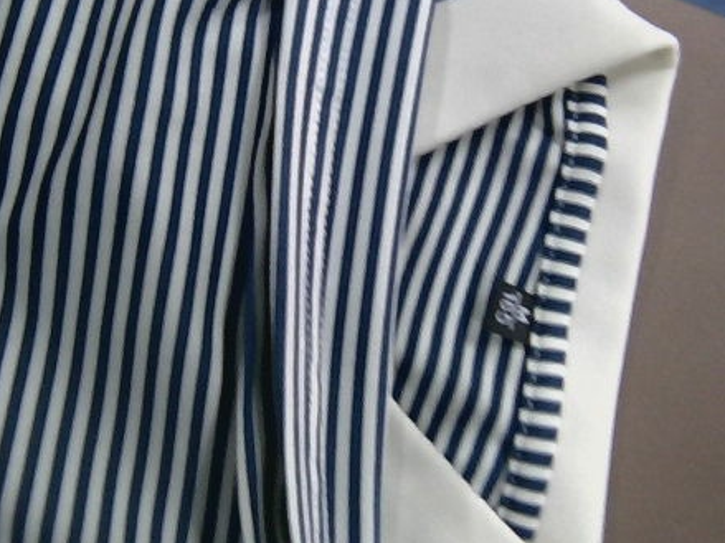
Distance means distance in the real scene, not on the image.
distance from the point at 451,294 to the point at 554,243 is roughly 3.2 cm
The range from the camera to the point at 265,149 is 18.8 cm.
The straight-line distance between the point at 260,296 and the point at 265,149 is 3.7 cm.
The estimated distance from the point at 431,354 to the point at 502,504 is 4.3 cm.
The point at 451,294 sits 20.6 cm from the camera.
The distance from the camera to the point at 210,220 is 18.6 cm.
